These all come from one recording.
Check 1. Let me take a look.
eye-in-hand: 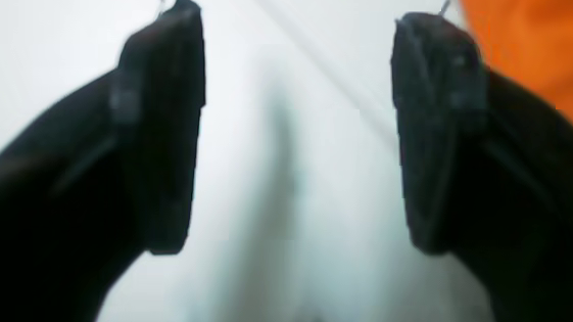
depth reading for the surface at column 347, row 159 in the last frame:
8.3 inches
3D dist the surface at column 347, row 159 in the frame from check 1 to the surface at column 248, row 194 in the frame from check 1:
1.6 inches
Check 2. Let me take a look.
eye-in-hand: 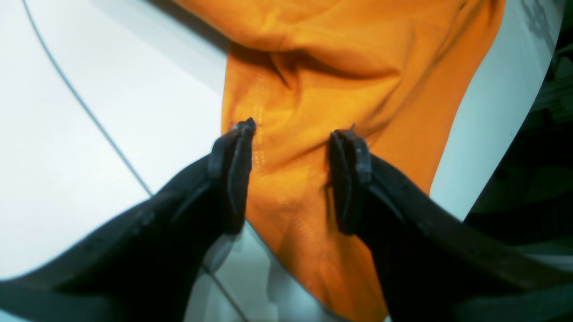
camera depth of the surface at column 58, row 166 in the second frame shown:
3.4 inches
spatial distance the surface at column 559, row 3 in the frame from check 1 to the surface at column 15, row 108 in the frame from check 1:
8.1 inches
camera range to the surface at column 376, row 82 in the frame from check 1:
8.2 inches
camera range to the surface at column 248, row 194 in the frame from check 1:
8.3 inches
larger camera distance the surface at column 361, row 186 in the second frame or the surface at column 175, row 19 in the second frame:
the surface at column 175, row 19 in the second frame
